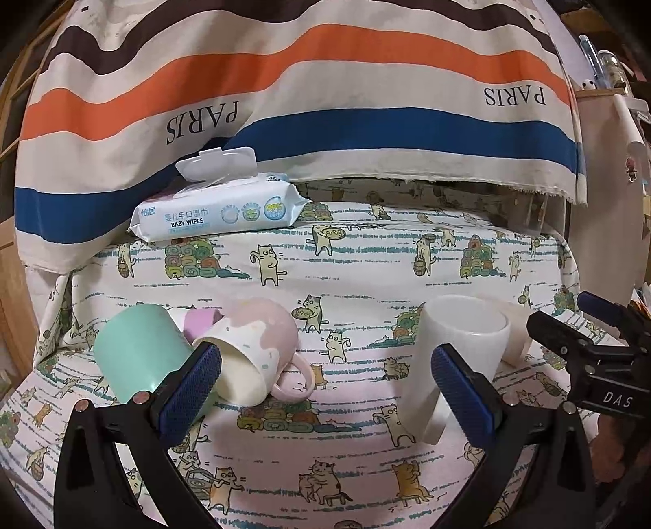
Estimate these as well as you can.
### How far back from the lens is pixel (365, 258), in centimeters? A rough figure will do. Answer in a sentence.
The range from the camera to pixel (365, 258) is 30cm.

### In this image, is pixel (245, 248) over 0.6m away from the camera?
no

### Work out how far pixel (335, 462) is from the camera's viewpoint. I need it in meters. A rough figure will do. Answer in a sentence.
The distance between the lens and pixel (335, 462) is 0.15m.

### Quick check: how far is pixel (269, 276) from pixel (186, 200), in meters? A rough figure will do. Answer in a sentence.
The direct distance between pixel (269, 276) and pixel (186, 200) works out to 0.13m.

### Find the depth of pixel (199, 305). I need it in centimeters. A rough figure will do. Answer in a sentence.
From the lens, pixel (199, 305) is about 29cm away.

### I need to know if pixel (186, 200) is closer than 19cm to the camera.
no

